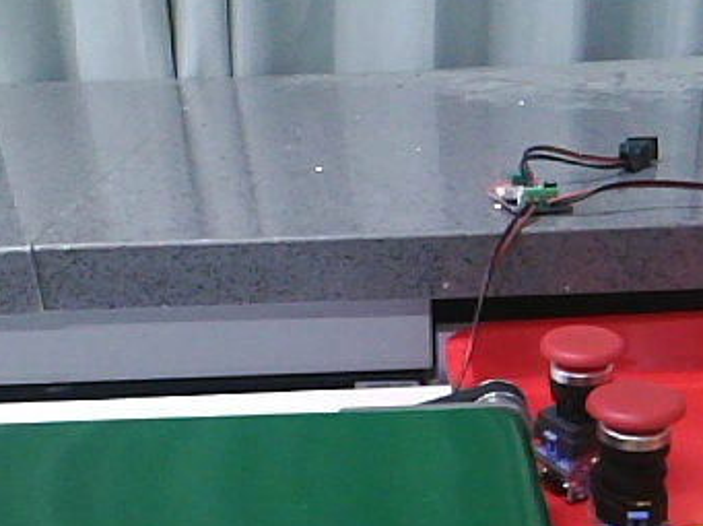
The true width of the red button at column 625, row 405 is 37 millimetres.
